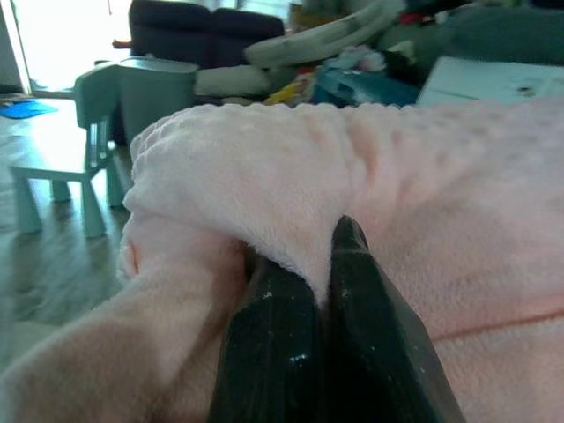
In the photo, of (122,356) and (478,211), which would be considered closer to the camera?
(122,356)

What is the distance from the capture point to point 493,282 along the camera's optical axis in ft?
0.285

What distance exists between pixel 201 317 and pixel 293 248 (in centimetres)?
2.6

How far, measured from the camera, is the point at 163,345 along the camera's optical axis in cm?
6.8

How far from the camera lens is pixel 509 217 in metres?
0.101

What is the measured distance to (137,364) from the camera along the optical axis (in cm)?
6.4

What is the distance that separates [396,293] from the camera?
67mm

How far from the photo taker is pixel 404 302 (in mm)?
67

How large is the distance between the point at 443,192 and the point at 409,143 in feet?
0.082

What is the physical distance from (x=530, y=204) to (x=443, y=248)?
0.033 metres

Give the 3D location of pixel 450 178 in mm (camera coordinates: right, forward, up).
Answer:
(54, 118, 11)

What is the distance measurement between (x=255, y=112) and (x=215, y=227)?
0.184 ft

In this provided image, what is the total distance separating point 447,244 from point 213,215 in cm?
6.3

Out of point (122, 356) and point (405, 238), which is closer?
point (122, 356)

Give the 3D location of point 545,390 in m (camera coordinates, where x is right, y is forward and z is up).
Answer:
(0.054, 0.074, -0.038)

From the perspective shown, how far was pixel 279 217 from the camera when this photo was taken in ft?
0.249

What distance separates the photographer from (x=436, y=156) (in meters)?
0.125

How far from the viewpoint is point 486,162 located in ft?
0.406

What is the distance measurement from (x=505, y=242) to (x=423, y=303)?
0.029 meters

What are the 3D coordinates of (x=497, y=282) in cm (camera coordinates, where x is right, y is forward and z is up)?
(5.1, 8.7, -1.8)

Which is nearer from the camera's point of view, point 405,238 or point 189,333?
point 189,333
